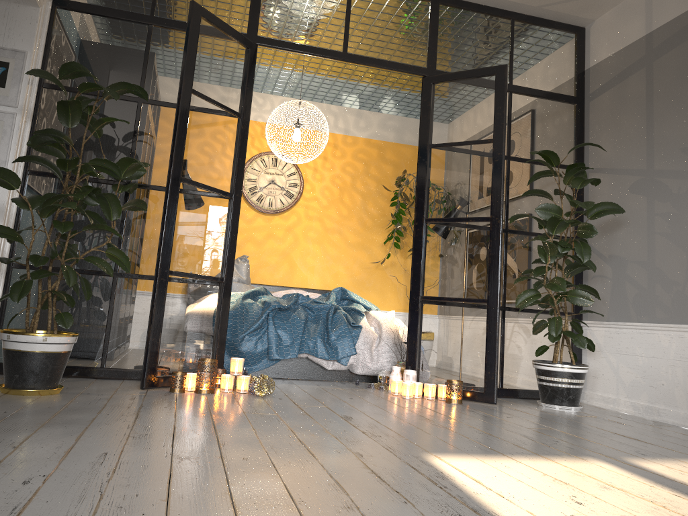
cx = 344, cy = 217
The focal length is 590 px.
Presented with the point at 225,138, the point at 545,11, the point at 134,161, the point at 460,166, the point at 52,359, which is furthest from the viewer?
the point at 545,11

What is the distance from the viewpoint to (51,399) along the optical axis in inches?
109

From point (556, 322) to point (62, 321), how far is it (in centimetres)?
292

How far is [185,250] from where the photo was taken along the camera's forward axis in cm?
354

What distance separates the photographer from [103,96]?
3.32 m

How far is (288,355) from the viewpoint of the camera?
13.9 ft

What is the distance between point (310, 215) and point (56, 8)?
3.59 metres

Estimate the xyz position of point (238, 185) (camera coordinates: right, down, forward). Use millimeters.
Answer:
(-702, -211, 3968)

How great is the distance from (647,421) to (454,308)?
4.37ft

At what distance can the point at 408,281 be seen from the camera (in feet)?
23.1

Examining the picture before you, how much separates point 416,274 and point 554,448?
1821 millimetres

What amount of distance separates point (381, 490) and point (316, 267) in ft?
16.7

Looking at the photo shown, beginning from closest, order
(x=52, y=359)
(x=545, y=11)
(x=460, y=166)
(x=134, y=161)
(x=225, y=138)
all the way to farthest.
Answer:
(x=52, y=359), (x=134, y=161), (x=225, y=138), (x=460, y=166), (x=545, y=11)

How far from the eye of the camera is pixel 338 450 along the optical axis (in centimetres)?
217

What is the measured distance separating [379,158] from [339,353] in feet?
10.9

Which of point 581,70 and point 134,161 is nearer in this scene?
point 134,161

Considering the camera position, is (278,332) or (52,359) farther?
(278,332)

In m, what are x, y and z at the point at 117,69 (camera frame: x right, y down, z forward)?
(-1.49, -0.97, 3.91)

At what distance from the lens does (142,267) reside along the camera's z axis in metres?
3.77

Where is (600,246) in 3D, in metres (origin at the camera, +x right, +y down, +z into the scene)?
(1.91, 0.22, 4.43)

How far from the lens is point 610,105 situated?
4.51 meters

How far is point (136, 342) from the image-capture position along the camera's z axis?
3.70m

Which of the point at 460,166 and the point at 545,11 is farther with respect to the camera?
the point at 545,11
